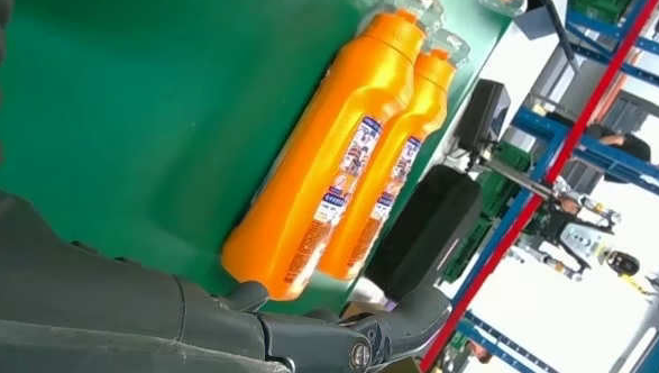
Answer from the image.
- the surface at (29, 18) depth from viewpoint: 21.8 centimetres
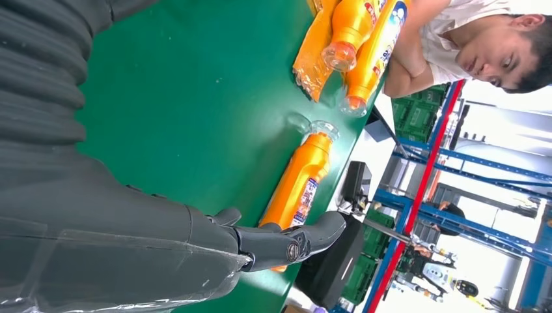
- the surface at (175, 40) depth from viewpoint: 29.3 centimetres
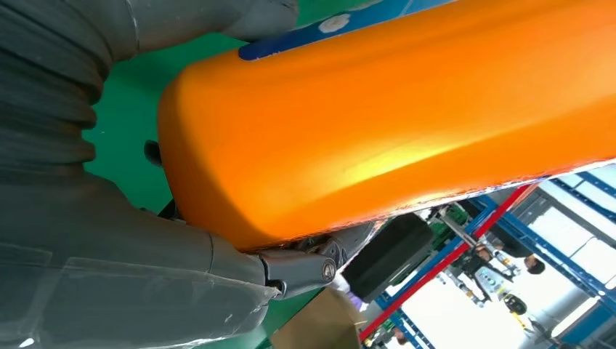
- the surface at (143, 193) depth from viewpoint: 25.4 centimetres
